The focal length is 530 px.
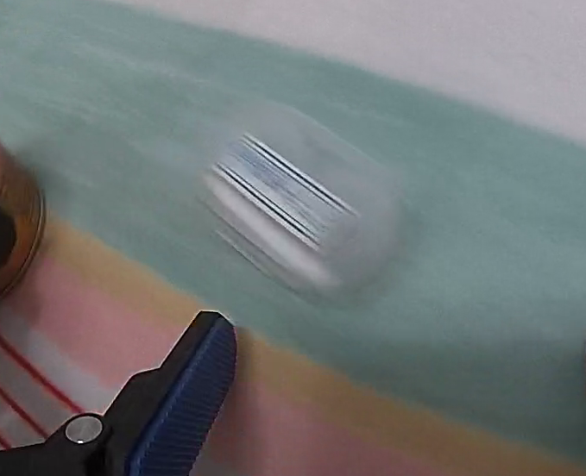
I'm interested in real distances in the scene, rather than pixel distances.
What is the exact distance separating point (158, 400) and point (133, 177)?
0.09 metres

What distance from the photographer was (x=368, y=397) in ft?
0.38

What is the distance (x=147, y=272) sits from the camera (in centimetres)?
14.2

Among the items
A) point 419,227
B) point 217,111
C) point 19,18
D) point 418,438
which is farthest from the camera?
point 19,18

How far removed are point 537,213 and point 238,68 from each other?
0.339ft

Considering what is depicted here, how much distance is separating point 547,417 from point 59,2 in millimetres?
244

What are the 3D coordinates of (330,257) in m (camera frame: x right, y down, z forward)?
(0.009, 0.005, 0.126)

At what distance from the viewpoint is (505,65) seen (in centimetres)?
14.8

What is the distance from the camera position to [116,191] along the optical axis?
6.13 inches

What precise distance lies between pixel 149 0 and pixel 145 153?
0.256ft

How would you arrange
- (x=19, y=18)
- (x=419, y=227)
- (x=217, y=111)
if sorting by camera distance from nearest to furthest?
1. (x=419, y=227)
2. (x=217, y=111)
3. (x=19, y=18)

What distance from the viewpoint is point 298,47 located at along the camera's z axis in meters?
0.17

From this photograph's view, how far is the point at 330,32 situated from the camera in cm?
16.7

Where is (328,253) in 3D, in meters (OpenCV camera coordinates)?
(0.008, 0.004, 0.125)

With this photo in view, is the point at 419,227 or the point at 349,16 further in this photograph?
the point at 349,16

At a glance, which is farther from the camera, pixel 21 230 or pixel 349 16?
pixel 349 16

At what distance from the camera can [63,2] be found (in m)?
0.21

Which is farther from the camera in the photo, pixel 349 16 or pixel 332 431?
pixel 349 16

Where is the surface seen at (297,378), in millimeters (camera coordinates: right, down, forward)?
(0, 33, 122)

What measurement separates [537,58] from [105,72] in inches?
5.90

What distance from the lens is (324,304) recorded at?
128 millimetres

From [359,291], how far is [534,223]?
0.157 ft

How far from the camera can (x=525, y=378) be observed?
0.361 feet
